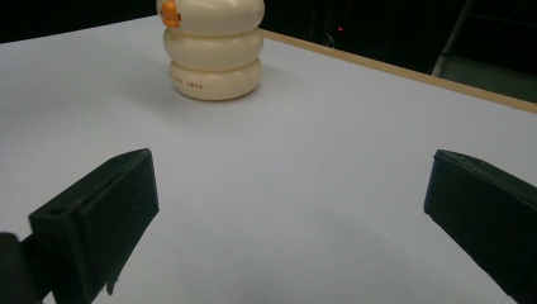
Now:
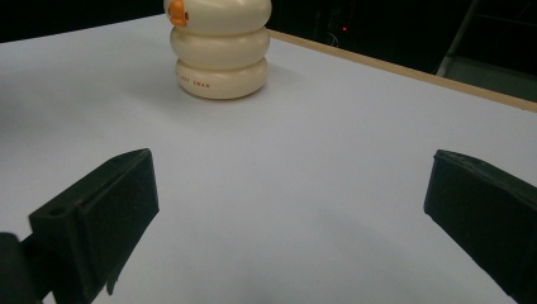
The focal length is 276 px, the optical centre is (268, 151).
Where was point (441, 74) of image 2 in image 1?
[436, 74]
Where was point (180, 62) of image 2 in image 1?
[174, 64]
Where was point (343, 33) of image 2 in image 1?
[339, 33]
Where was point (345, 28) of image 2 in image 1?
[340, 28]
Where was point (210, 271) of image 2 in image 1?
[203, 274]
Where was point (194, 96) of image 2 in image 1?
[188, 98]
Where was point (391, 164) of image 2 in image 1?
[386, 164]
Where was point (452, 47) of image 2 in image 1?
[447, 47]
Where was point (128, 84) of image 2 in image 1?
[121, 85]
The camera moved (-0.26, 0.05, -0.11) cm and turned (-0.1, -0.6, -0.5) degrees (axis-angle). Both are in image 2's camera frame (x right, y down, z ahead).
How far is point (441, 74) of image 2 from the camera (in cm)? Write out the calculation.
Match in image 1: (436, 74)
Lens distortion: small
Corrected for the turn = (436, 74) rotated by (0.1, 0.6, 0.5) degrees = (441, 74)
Shift in x = 441 - 441 = 0 px, too small to triangulate
Depth by eye: about 138.0 cm
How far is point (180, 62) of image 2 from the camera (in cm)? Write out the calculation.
Match in image 1: (174, 64)
Lens distortion: small
Corrected for the turn = (174, 64) rotated by (0.1, 0.6, 0.5) degrees = (178, 63)
Shift in x = 178 - 180 = -2 px, too small to triangulate
Depth by eye: about 28.0 cm
